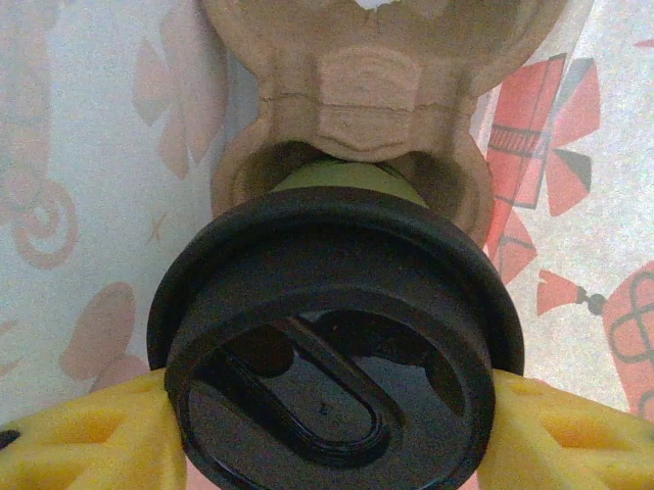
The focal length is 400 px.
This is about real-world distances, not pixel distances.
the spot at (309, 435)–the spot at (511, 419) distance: 4.2 centimeters
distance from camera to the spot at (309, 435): 8.7 centimeters
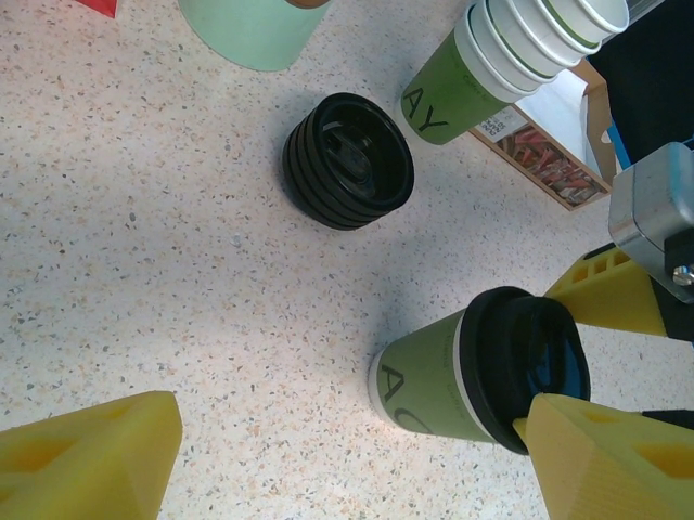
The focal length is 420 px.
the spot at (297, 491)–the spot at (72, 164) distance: 23.2 centimeters
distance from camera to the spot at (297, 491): 24.8 centimeters
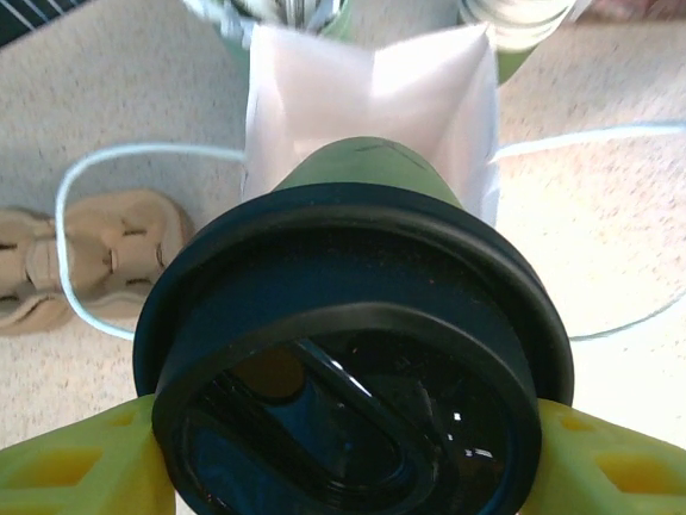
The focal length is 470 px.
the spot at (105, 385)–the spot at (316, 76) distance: 37.8 centimeters
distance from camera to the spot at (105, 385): 45.1 centimeters
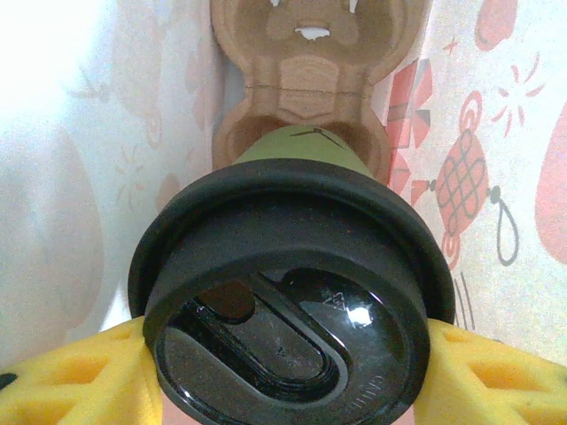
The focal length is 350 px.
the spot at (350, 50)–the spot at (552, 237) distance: 14.9 centimeters
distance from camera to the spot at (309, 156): 11.4 centimeters
